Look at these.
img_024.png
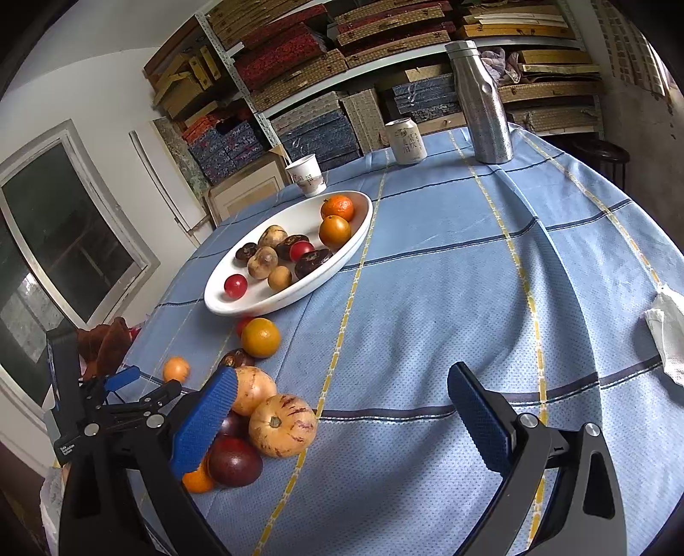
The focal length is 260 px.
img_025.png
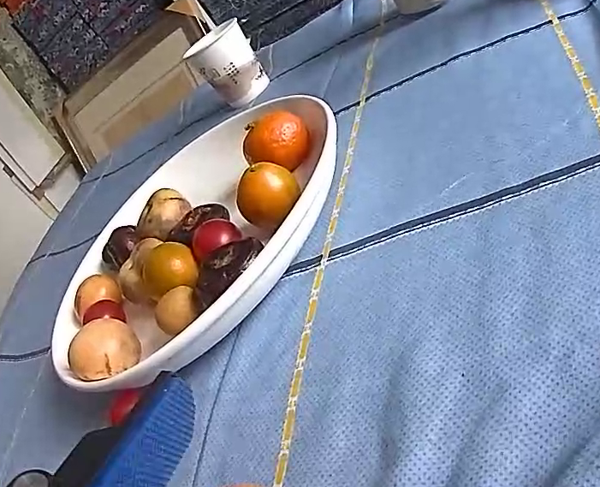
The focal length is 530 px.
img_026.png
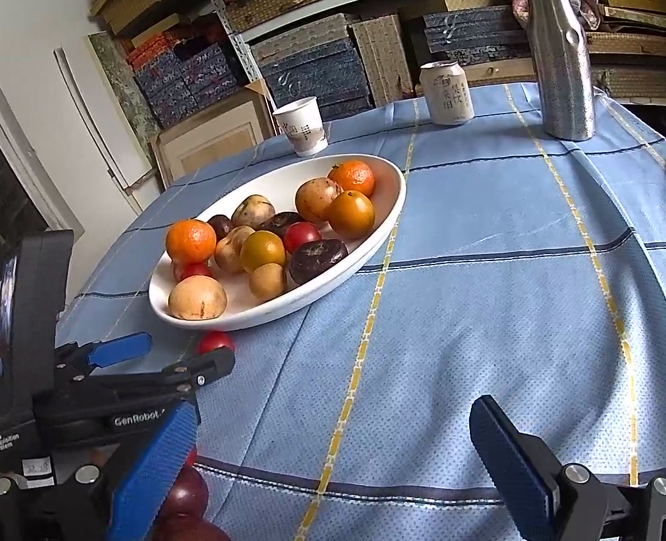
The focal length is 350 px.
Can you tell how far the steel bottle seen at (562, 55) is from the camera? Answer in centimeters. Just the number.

27.2

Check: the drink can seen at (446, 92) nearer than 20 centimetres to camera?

no

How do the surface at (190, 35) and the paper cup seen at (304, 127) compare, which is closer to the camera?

paper cup seen at (304, 127)

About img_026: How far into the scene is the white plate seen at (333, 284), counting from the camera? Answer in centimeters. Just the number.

23.1

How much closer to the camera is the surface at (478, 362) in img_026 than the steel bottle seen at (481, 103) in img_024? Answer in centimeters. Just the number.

10.5

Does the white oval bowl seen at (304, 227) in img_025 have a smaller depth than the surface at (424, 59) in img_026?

yes

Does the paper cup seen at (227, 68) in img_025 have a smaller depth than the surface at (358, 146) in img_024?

yes

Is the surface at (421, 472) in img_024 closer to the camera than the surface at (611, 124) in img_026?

yes

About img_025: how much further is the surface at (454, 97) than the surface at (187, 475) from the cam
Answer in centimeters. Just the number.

8.3

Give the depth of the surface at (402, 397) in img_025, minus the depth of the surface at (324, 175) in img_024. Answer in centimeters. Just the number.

-43.1

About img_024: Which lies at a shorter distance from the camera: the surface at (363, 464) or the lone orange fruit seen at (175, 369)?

surface at (363, 464)

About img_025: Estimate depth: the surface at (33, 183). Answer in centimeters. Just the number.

156.5

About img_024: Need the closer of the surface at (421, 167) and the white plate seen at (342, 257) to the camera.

white plate seen at (342, 257)

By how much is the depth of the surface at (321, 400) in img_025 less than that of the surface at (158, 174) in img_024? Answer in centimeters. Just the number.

98.5

